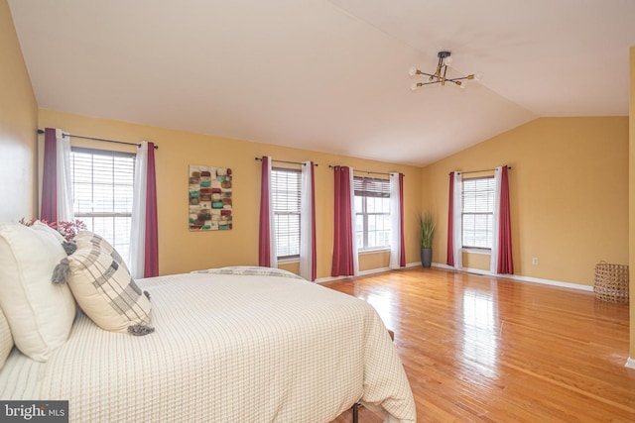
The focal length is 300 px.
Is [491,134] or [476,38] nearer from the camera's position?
[476,38]

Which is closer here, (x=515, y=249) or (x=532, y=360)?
(x=532, y=360)

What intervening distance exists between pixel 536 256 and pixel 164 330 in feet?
19.5

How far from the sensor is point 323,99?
3652 mm

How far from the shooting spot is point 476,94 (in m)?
4.00

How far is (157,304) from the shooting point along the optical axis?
63.7 inches

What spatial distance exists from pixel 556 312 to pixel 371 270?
3029 mm

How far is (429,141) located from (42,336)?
5611mm

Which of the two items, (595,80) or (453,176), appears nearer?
(595,80)

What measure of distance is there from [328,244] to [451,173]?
10.1 ft

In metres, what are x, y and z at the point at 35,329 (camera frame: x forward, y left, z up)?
(1.01, 0.96, -0.40)

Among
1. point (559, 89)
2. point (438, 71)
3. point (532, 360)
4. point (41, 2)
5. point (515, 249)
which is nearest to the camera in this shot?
point (41, 2)

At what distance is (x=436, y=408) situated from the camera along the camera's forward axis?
6.09ft

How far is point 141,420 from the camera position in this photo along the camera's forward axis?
98 centimetres

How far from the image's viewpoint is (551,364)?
239 cm

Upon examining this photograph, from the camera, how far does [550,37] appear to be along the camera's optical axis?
8.38 ft

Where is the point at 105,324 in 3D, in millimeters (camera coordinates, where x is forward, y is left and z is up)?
(1218, 861, -460)

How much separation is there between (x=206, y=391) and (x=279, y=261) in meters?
3.68

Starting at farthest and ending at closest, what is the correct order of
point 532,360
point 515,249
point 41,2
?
point 515,249 → point 532,360 → point 41,2

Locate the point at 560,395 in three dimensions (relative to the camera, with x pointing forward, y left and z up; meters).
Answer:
(1.98, -1.61, -1.22)

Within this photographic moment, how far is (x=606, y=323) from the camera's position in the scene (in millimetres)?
3273

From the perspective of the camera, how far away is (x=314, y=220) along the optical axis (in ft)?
16.1

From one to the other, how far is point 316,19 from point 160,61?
4.69ft
